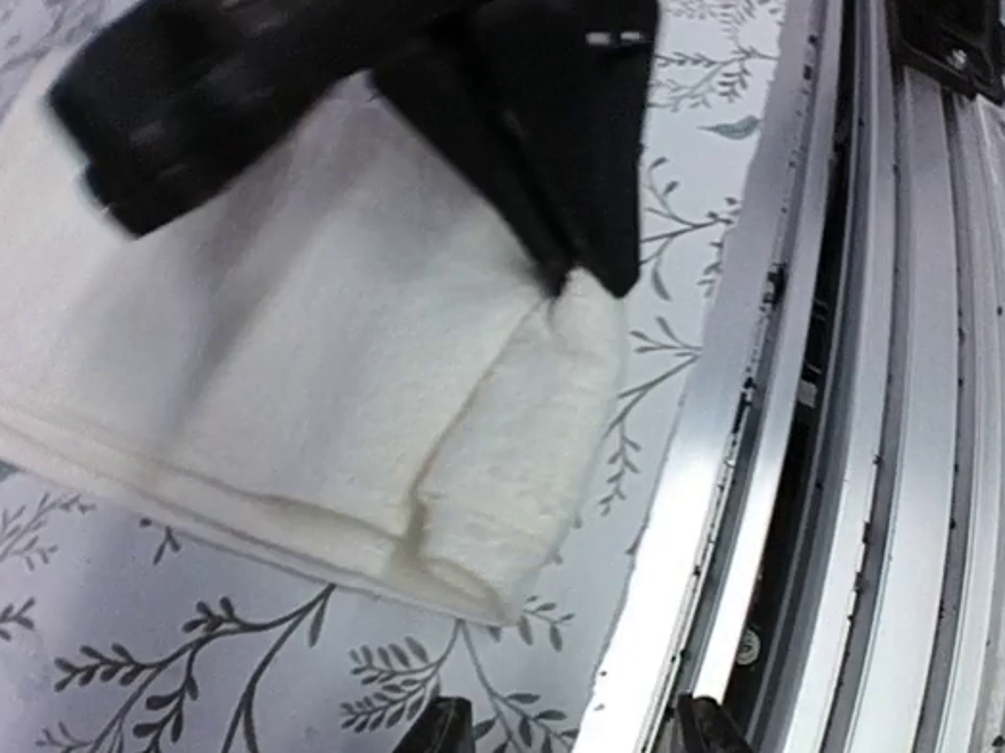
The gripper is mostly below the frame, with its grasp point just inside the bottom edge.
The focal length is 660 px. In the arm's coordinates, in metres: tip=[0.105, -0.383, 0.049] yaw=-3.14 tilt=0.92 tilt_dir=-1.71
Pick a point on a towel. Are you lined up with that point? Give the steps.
Towel: at (328, 374)
Going straight down, the gripper lands at: (537, 716)
Offset right in the picture ~ -0.055 m
Offset up in the picture ~ 0.079 m
Picture right, in the arm's axes = (cos(yaw), sin(yaw)) = (cos(-3.14), sin(-3.14)) = (-1.000, -0.002)
Picture up, in the arm's axes = (-sin(yaw), cos(yaw)) = (0.002, -1.000)
Move = offset right * picture right + offset up * picture up = -0.055 * (-1.000, -0.002) + 0.079 * (0.002, -1.000) = (0.055, -0.079) m
Goal = tip + move = (0.105, -0.383) + (0.055, -0.079) = (0.160, -0.462) m
Distance to move = sqrt(0.055**2 + (-0.079)**2) = 0.096 m
Lined up (within 0.02 m)? 0.096 >= 0.02, so no
